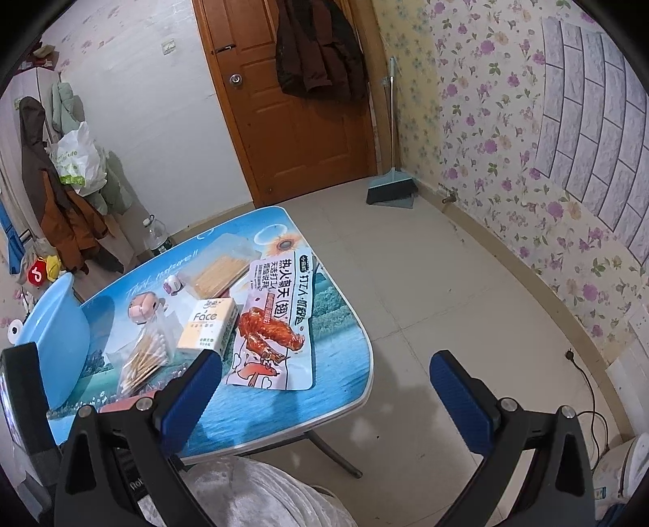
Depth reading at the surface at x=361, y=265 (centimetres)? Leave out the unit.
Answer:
107.9
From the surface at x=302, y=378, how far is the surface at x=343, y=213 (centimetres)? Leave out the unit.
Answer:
131.8
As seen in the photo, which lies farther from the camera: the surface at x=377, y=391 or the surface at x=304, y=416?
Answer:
surface at x=377, y=391
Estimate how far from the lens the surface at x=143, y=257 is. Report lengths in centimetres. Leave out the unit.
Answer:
150.3
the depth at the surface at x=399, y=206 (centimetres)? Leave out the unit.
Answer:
135.4
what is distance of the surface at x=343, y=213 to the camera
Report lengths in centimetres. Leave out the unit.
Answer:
140.8
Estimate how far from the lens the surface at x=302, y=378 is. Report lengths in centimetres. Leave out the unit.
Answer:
17.5
